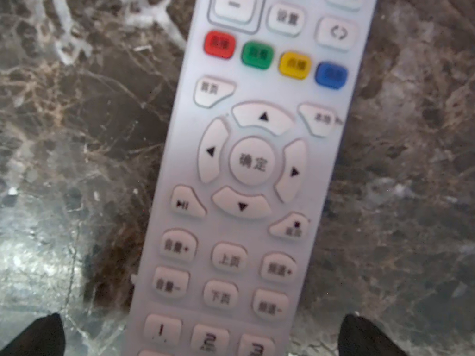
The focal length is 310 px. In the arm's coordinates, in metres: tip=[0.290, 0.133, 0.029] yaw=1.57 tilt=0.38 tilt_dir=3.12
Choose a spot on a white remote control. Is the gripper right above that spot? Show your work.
White remote control: pixel (259, 158)
Going straight down, the gripper lands at: (195, 335)
Gap right in the image: about 0.018 m
Gap up in the image: about 0.051 m
Image right, in the arm's axes = (cos(yaw), sin(yaw)) = (cos(1.57), sin(1.57)) = (0.001, 1.000)
Image up, in the arm's axes = (-sin(yaw), cos(yaw)) = (-1.000, 0.001)
Move = gap right * image right + gap up * image up = 0.018 * (0.001, 1.000) + 0.051 * (-1.000, 0.001) = (-0.051, 0.018) m
New position = tip + move = (0.290, 0.133) + (-0.051, 0.018) = (0.239, 0.151) m
Length of the move = sqrt((-0.051)^2 + 0.018^2) = 0.054 m
Lined up (within 0.02 m)? 0.054 >= 0.02, so no
